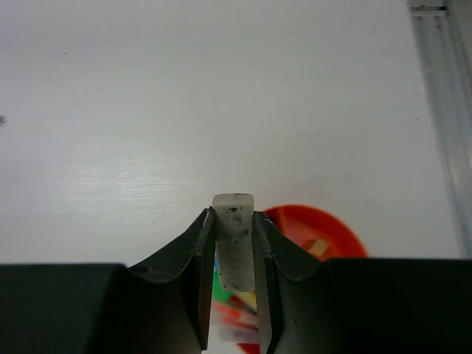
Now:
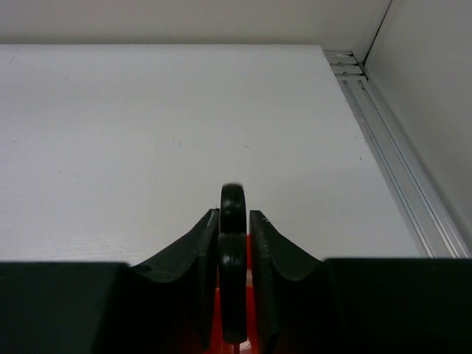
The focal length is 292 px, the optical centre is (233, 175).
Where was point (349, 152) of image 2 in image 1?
[407, 109]
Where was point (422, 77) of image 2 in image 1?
out of view
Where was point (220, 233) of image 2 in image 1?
on the gripper
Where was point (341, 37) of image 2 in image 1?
out of view
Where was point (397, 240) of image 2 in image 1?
[433, 199]
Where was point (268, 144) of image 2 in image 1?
[328, 97]
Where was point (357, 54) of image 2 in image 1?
out of view
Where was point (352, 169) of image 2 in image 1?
[407, 128]
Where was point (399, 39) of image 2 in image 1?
out of view
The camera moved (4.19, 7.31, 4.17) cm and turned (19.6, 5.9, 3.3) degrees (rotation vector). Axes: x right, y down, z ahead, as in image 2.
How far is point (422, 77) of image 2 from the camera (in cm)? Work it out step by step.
In image 1: out of view, so can't triangulate
Depth ≈ 45.8 cm
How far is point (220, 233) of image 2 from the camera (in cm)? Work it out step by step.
In image 1: it moves with the camera, so can't triangulate
Depth ≈ 11.3 cm
